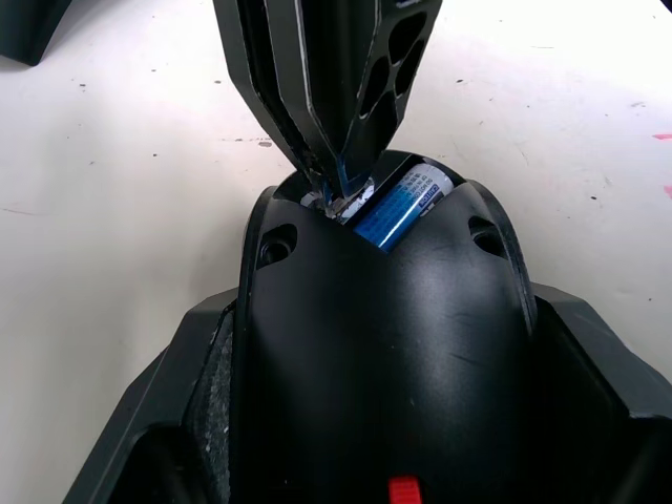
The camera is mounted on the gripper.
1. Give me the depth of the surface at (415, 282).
7.9 cm
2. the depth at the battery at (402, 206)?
9.3 cm
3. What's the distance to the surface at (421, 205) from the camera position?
9.3 cm
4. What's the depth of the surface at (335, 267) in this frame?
8.1 cm
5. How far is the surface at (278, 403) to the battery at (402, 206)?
4.9 cm
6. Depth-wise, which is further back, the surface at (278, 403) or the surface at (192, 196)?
The surface at (192, 196)
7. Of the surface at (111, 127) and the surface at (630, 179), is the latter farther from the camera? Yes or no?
No
